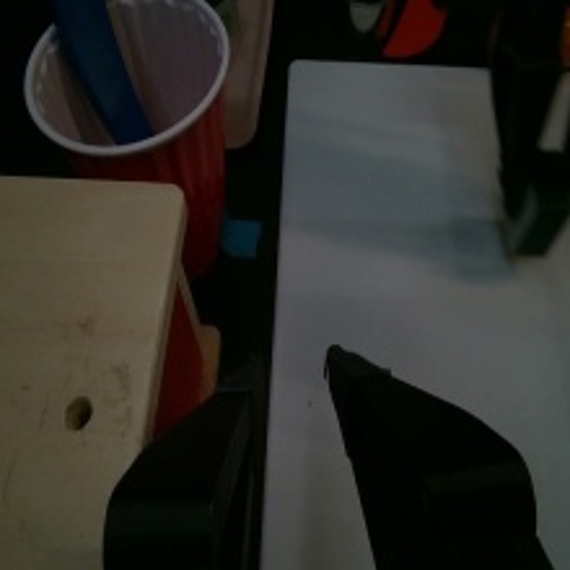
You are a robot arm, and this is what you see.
what depth is the red cup at <141, 76> at
Measure in mm. Number only. 233
Can you tell how far the blue knife at <94, 45> is from the camera? Measure in mm. Number only. 199
I need the depth offset of the board at <397, 231> relative to the wooden box at <47, 309>, please. Measure in mm. Number only. 127
What depth would a depth sensor at the camera report for the surface at <112, 428>? Measure in mm. Number only. 119
Quick check: how far is the board at <397, 231> from the surface at <120, 99>? Measure in mm. Number only. 174
How far is the red cup at <141, 76> away from the surface at <1, 211>? Measure in mm. Number only. 108
